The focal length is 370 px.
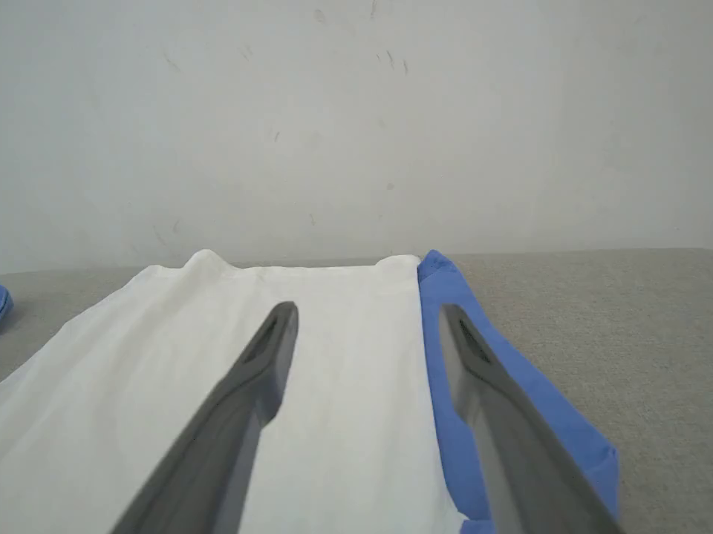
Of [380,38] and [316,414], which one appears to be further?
[380,38]

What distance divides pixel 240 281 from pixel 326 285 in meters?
0.099

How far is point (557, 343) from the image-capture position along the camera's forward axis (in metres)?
0.281

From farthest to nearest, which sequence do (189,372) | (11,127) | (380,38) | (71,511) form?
(11,127) → (380,38) → (189,372) → (71,511)

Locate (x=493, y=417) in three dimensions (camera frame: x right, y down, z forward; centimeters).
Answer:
(2.8, 3.0, 7.3)

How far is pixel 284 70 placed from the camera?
46.0cm

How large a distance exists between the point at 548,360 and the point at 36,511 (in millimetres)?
338

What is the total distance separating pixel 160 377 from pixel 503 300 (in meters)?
0.296

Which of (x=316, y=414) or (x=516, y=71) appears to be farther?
(x=516, y=71)

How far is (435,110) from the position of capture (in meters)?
0.468

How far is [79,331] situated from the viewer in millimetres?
342

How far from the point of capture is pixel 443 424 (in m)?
0.223

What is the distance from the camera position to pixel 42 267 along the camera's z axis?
69.5cm

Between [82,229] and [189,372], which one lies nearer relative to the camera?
[189,372]

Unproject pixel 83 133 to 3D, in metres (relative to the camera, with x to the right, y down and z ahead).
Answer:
(-0.398, -0.194, 0.534)

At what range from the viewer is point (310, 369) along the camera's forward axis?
0.908 ft

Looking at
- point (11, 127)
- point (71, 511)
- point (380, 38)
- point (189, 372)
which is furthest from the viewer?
point (11, 127)

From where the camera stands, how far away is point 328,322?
0.323 meters

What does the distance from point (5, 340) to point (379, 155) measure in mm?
464

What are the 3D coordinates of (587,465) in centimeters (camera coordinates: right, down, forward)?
(11.9, 10.2, 18.2)

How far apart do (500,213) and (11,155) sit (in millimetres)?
756

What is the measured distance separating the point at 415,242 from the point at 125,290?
1.297ft

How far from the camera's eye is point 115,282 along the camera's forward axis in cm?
45.4
